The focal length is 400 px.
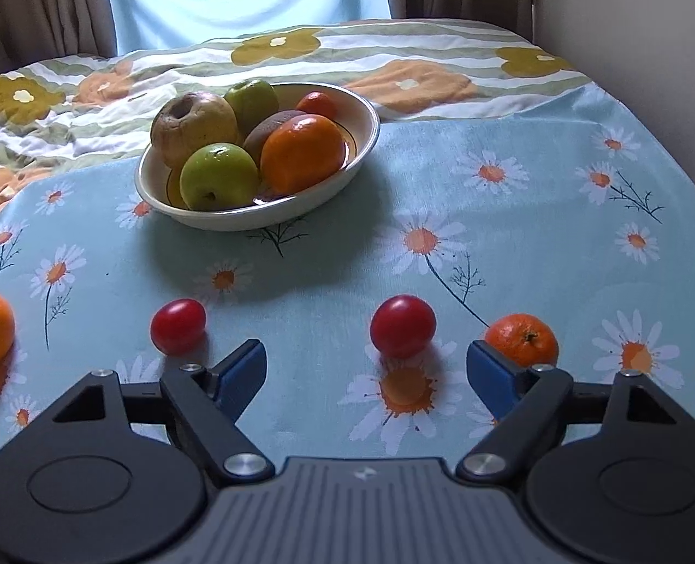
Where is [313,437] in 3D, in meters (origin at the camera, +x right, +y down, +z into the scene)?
(-0.017, 0.075, 0.185)

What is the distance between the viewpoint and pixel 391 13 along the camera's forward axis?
130.5cm

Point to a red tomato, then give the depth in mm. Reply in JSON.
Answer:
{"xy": [403, 324], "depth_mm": 195}

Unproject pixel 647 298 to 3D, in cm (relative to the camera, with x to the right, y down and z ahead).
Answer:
(19.2, 1.5, 21.0)

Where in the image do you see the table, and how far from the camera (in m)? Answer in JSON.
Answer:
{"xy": [522, 220], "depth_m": 0.264}

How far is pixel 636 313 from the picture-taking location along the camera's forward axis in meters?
0.20

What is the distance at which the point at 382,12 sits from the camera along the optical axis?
1.37 m

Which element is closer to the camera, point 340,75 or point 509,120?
point 509,120

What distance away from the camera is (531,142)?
1.073 ft

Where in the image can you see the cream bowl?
(358,154)

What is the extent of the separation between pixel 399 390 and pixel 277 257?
119 mm

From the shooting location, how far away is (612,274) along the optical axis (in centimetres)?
22.6

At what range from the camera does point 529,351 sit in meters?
0.17

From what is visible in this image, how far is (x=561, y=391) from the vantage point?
7.9 centimetres

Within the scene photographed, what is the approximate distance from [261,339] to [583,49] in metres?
1.26

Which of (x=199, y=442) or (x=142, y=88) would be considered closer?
(x=199, y=442)

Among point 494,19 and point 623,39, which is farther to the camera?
point 494,19

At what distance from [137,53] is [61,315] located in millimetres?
1275

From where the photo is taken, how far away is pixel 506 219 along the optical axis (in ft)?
0.88

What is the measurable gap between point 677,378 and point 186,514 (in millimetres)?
247

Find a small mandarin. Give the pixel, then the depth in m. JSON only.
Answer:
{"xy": [522, 340], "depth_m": 0.176}
